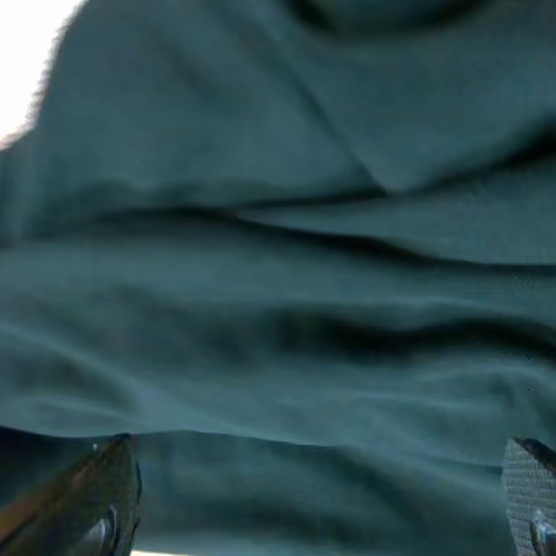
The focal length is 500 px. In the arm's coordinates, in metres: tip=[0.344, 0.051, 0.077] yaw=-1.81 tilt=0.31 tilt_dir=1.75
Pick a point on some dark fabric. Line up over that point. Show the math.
Dark fabric: at (365, 244)
Where the gripper would land: (387, 305)
Error right in the picture: about -0.007 m
Error up in the picture: about 0.017 m
Picture right, in the arm's axes = (cos(yaw), sin(yaw)) = (cos(-1.81), sin(-1.81)) = (-0.237, -0.972)
Picture up, in the arm's axes = (-sin(yaw), cos(yaw)) = (0.972, -0.237)
Move = error right * picture right + error up * picture up = -0.007 * (-0.237, -0.972) + 0.017 * (0.972, -0.237) = (0.018, 0.003) m
Goal = tip + move = (0.344, 0.051) + (0.018, 0.003) = (0.362, 0.054) m
Distance to move = sqrt(0.018^2 + 0.003^2) = 0.018 m
Lined up before moving (within 0.02 m)? 0.018 < 0.02, so yes
